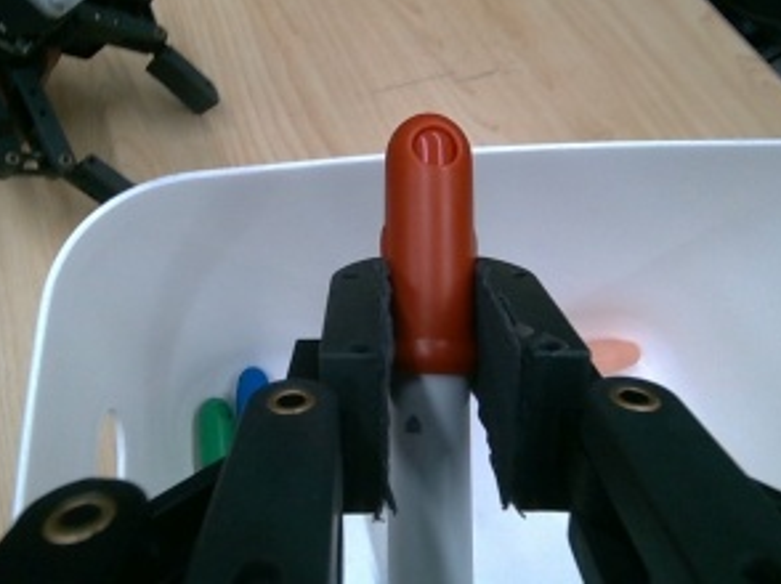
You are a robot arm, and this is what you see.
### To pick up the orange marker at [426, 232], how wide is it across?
1.7 centimetres

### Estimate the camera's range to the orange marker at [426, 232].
10.3 centimetres

